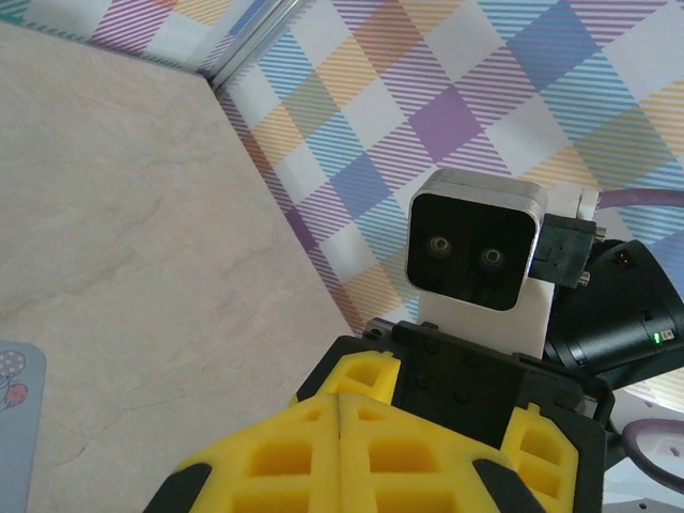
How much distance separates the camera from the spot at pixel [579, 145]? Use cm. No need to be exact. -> 59 centimetres
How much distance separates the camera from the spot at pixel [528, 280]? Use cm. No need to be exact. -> 15 centimetres
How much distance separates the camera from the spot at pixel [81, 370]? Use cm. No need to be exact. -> 36 centimetres
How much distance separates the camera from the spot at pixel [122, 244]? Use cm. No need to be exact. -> 45 centimetres
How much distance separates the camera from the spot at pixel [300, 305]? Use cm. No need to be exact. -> 64 centimetres
